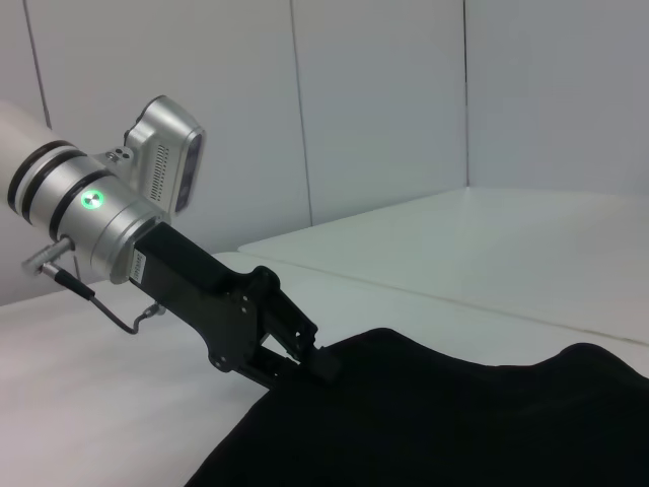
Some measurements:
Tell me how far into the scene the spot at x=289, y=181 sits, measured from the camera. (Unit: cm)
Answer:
Looks like 103.5cm.
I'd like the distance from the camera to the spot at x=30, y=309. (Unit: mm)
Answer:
Looks like 733mm.
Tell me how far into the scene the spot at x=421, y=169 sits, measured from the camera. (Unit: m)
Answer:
Close to 1.212m.
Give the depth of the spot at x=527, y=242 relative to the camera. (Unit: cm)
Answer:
Depth: 82.1cm.
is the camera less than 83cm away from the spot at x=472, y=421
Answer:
Yes.
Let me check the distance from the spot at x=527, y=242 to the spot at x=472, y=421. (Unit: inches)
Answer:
About 19.1in.
